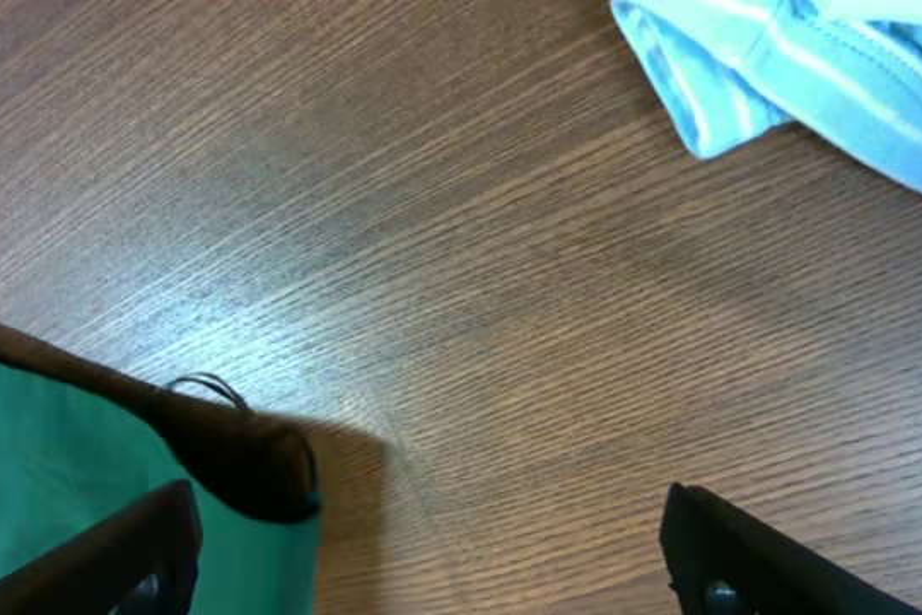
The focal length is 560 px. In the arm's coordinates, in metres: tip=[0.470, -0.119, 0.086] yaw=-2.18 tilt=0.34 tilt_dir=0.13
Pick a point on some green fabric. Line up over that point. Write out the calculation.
Green fabric: at (29, 458)
Going straight down, the gripper lands at: (510, 360)
Error right in the image: about -0.219 m
Error up in the image: about -0.064 m
Image right, in the arm's axes = (cos(yaw), sin(yaw)) = (cos(-2.18), sin(-2.18)) = (-0.572, -0.820)
Image up, in the arm's axes = (-sin(yaw), cos(yaw)) = (0.820, -0.572)
Move = error right * image right + error up * image up = -0.219 * (-0.572, -0.820) + (-0.064) * (0.820, -0.572) = (0.073, 0.216) m
New position = tip + move = (0.470, -0.119) + (0.073, 0.216) = (0.543, 0.097) m
Distance to move = sqrt(0.073^2 + 0.216^2) = 0.228 m
Already lined up (within 0.02 m)? 0.228 >= 0.02, so no
